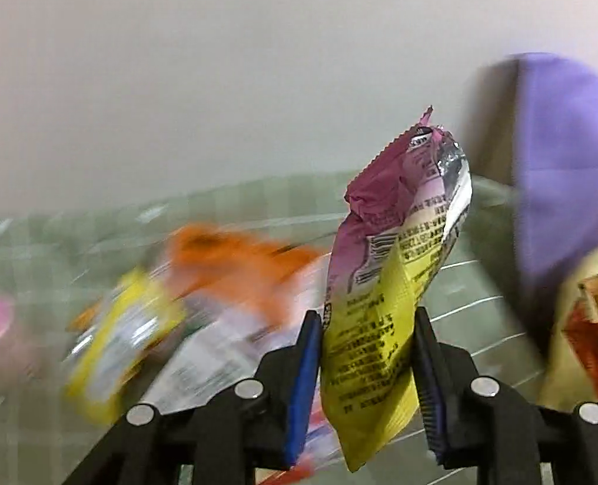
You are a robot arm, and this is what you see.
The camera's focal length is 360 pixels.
In this picture, how far from the camera is the spot near [396, 283], in centimetres? Answer in JSON.

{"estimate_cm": 9.3}

I wonder if the spot at pixel [178, 19] is further away from the camera than the spot at pixel [299, 379]. Answer in JSON.

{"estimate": true}

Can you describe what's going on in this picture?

A black two-fingered gripper is holding up a crumpled wrapper with small printed text and a barcode. Behind it, a blurry pile of colourful wrappers lies on a greenish surface with pale lines. There is a plain pale wall at the back and something purple standing on the right.

Estimate the camera's range to the spot at pixel [233, 159]. Report lengths in centimetres. Answer in JSON.

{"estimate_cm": 33.8}

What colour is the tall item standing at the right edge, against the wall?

Purple

20 cm: is the spot at pixel [450, 94] farther than that from the camera? Answer in JSON.

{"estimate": true}

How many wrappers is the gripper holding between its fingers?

Just one

